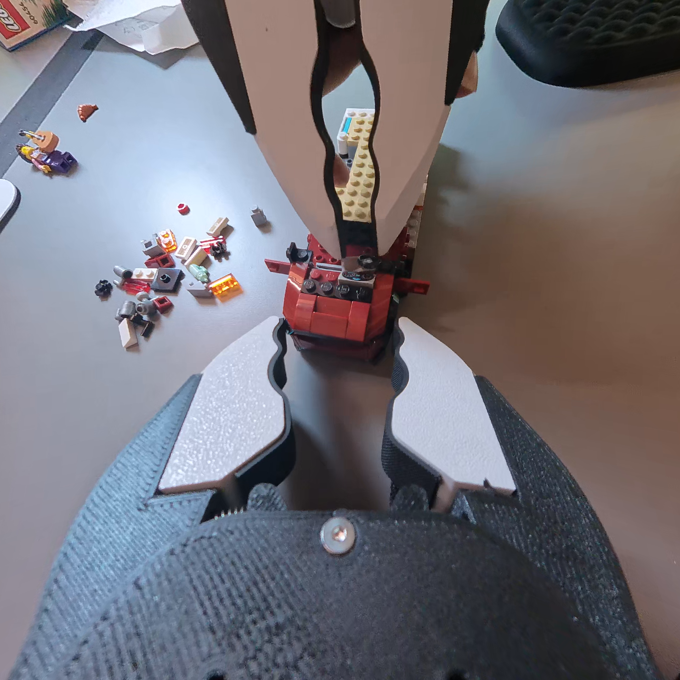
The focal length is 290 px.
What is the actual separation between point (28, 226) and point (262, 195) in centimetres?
18.3

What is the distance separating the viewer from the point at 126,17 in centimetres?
27.8

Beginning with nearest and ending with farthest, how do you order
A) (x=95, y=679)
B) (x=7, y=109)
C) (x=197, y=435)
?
(x=95, y=679), (x=197, y=435), (x=7, y=109)

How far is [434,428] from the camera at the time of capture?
0.075 m

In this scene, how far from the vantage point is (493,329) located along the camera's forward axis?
0.154 metres

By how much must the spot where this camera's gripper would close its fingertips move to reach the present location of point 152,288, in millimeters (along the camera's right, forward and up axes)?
(-119, 38, 24)

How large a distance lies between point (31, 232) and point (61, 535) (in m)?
0.217

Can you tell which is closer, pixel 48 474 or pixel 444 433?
pixel 444 433

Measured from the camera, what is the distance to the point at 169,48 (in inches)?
11.21

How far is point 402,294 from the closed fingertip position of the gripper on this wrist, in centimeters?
4.3

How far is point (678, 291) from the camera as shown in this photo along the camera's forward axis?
0.494 feet

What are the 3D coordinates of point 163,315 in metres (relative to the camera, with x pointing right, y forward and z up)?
(-0.110, 0.177, 0.016)

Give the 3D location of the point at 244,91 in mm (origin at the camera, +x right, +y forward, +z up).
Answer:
(-32, 95, 83)

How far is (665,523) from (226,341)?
0.713 feet

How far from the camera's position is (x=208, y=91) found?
264 mm

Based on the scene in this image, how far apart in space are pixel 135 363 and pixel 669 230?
0.319 meters

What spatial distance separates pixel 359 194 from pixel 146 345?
0.157m

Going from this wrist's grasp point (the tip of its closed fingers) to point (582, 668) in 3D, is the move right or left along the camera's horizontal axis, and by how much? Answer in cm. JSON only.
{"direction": "right", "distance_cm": 3.2}

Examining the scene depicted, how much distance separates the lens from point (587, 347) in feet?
0.476

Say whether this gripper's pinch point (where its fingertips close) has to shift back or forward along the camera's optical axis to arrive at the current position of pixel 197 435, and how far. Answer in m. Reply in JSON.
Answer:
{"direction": "back", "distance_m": 0.072}

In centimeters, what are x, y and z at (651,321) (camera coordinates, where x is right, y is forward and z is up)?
(16.0, 14.7, 1.0)

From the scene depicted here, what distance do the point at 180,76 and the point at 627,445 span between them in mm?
444

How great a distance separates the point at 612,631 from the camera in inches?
1.69

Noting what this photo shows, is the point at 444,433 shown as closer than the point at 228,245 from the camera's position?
Yes

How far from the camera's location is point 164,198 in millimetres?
217

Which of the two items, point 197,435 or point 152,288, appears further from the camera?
point 152,288

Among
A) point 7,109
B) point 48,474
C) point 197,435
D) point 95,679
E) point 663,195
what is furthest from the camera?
point 7,109
